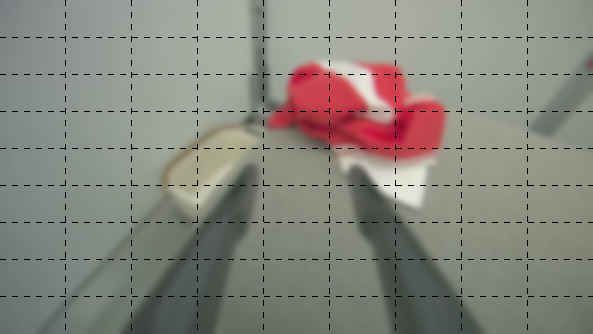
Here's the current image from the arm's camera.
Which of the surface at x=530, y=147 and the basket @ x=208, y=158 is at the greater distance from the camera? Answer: basket @ x=208, y=158
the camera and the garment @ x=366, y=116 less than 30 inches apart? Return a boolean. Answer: true
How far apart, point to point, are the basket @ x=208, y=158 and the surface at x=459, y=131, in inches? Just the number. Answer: 25.1
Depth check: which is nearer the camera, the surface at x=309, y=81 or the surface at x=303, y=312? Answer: surface at x=303, y=312
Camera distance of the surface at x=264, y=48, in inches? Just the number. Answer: 35.7
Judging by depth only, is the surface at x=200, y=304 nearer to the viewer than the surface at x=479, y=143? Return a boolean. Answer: true
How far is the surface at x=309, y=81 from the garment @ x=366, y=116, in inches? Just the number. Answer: 4.3
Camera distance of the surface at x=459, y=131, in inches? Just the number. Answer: 15.6
